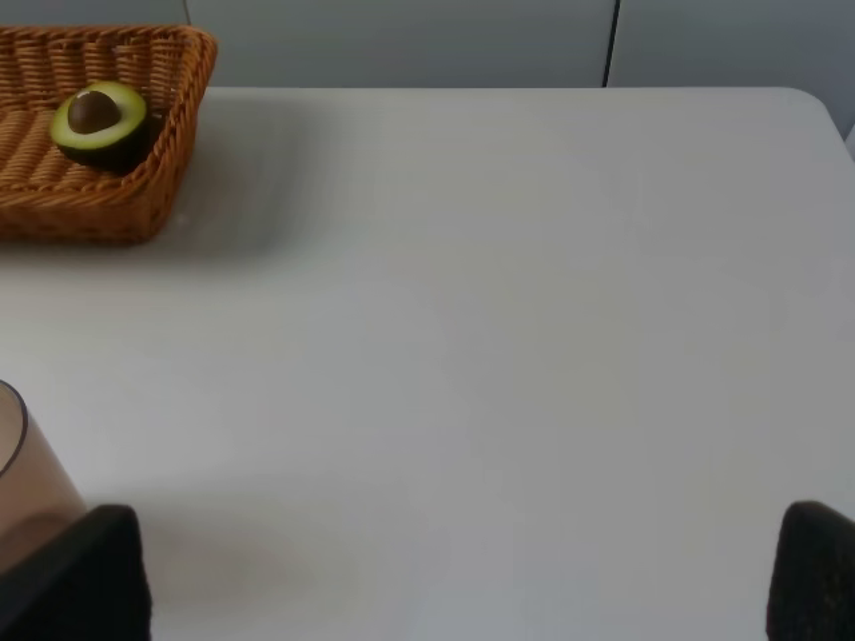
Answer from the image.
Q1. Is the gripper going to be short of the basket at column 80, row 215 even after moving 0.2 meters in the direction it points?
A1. yes

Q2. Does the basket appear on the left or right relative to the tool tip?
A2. left

